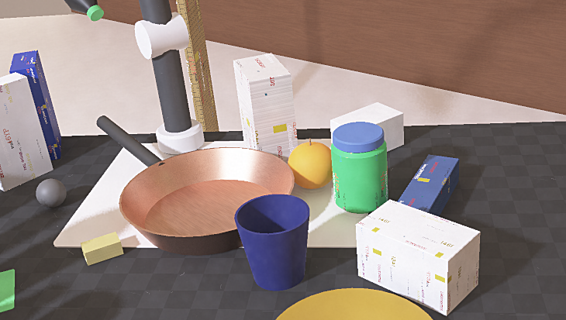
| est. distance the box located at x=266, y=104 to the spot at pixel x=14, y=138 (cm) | 40.2 |
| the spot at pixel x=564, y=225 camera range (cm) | 86.1 |
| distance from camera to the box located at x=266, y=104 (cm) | 100.8 |
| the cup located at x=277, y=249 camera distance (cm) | 76.2 |
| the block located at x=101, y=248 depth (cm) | 87.9 |
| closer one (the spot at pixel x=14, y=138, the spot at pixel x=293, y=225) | spot at pixel x=293, y=225 |
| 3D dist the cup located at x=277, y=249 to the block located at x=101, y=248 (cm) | 25.4 |
